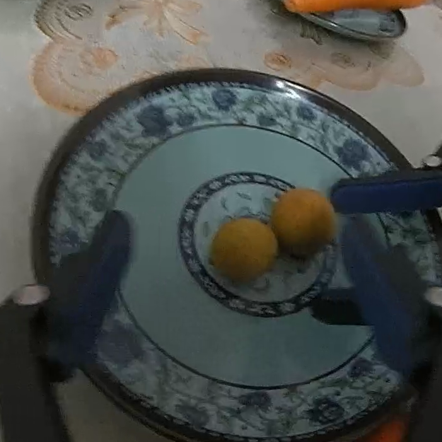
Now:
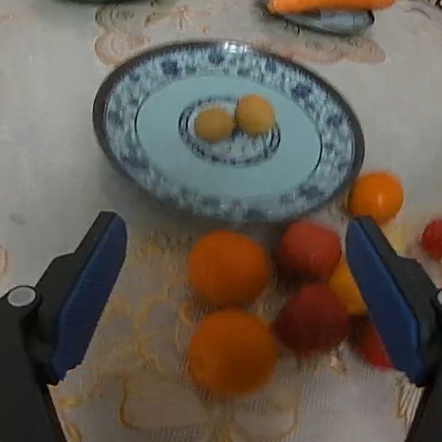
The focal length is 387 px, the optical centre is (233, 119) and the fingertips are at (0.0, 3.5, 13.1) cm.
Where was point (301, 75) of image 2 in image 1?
[350, 126]
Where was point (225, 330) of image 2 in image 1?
out of view
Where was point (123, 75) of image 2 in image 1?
[78, 152]
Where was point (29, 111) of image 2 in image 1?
out of view
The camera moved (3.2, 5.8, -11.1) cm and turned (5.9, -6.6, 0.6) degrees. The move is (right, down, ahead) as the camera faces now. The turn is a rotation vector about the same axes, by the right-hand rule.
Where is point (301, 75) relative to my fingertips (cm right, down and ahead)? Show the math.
Same point in image 1: (350, 126)
Lens distortion: small
Corrected for the turn = (350, 126) rotated by (-5.9, 6.6, -0.6) degrees = (402, 166)
Disparity in x = 402 − 301 = 101 px
Pixels from centre = 402 − 233 = 169 px
Depth = (focal length × move right − pixels from centre × move ahead) ÷ disparity = (387 × 3.2 − 169 × (-11.1)) ÷ 101 = (1238.4 − (-1875.9)) ÷ 101 = 3114.3 ÷ 101 = 30.8 cm
Right of the camera = (x − centre x) × depth ÷ focal length = (301 − 233) × 30.8 ÷ 387 = 5.4 cm
Down from the camera = (y − centre y) × depth ÷ focal length = (75 − 119) × 30.8 ÷ 387 = -3.5 cm
Offset = (right, down, depth) − fingertips = (5.4, -3.5, 30.8) − (0.0, 3.5, 13.1) = (5.4, -7.0, 17.7) cm
Is that point where the fingertips would close? no
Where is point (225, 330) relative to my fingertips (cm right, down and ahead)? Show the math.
Same point in image 1: out of view, so can't triangulate
Depth by eye ≈ 12.7 cm
Right of the camera ≈ -0.3 cm
Down from the camera ≈ 7.8 cm
Offset = (right, down, depth) − fingertips = (-0.3, 7.8, 12.7) − (0.0, 3.5, 13.1) = (-0.3, 4.3, -0.4) cm
Is that point where the fingertips would close? no
